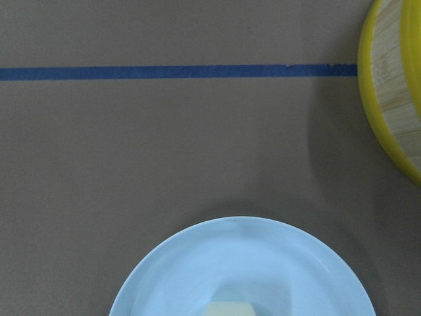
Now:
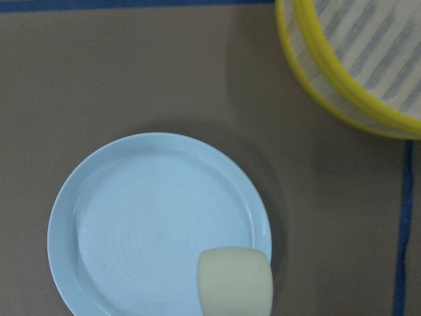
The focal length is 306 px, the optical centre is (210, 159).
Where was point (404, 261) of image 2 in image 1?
out of view
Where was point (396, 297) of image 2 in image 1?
out of view
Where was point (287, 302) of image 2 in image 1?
out of view
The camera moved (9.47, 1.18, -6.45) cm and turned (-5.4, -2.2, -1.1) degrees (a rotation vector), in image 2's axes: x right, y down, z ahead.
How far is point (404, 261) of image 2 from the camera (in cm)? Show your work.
Same point in image 1: out of view, so can't triangulate
Estimated depth ≈ 28.5 cm
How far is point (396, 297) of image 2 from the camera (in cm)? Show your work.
Same point in image 1: out of view, so can't triangulate
Estimated depth ≈ 28.6 cm
